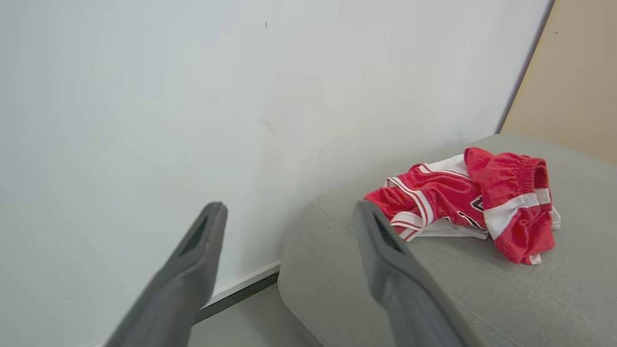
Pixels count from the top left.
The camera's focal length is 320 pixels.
Q: Compared with pixel <89, 284>, is pixel <418, 318> closer to the camera?
A: yes
Q: Compared with pixel <407, 5>, is pixel <502, 78> closer to the camera?
A: no
Q: Compared with pixel <521, 17>, is pixel <411, 290> closer to the camera?
A: yes
Q: How far into the scene is pixel <39, 316>, counting from the camera in centimetres? Roughly is fine. Say it as you would aloud.
A: forty-three centimetres
Q: I need the actual distance from pixel <89, 284> to pixel <521, 17>, not the on-screen one. I need it in centimetres. Roughly is fine. Say it as you would aloud.
A: one hundred fifty-three centimetres
